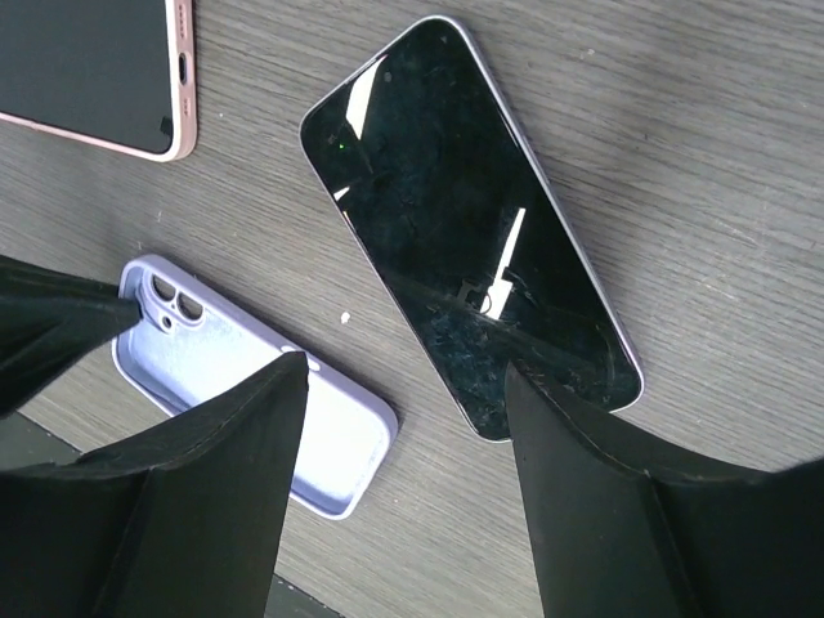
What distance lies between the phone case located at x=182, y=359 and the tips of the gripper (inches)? Distance is 6.3 in.
